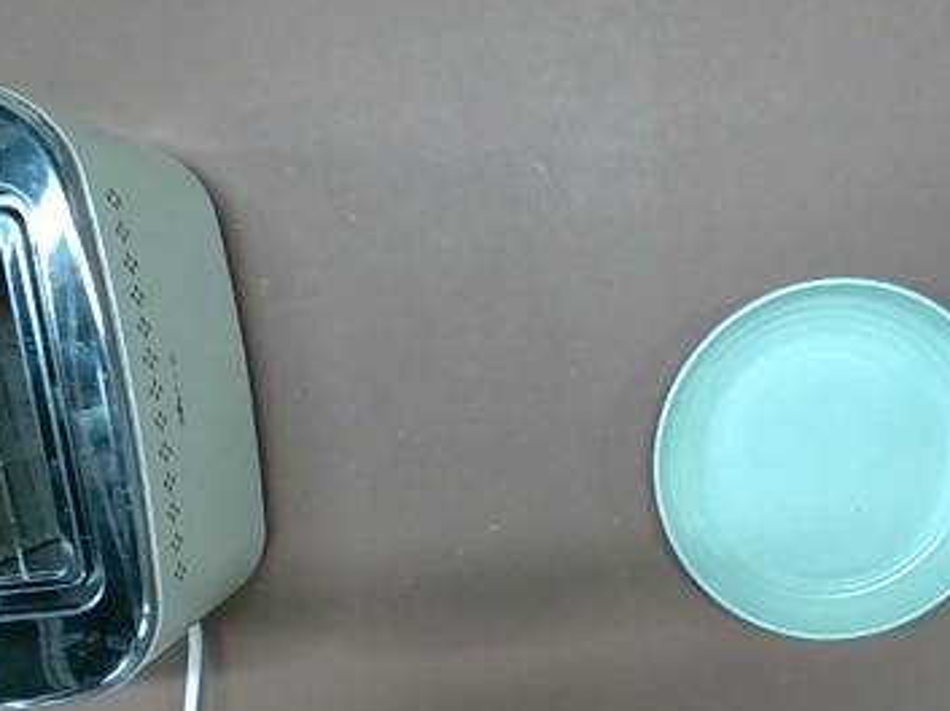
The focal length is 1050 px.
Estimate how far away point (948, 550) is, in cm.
58.7
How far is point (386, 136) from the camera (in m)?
0.563
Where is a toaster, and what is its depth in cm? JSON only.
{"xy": [39, 259], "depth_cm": 39.8}
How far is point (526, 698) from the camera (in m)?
0.618
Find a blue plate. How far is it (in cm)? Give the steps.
Pixel: (838, 424)
Endpoints: (835, 281), (835, 636)
Span in the image = 636 - 281 = 355 px
True span ≈ 19.8 cm
Distance = focal length · true span / span in the image = 1050 · 19.8 / 355 = 58.6 cm
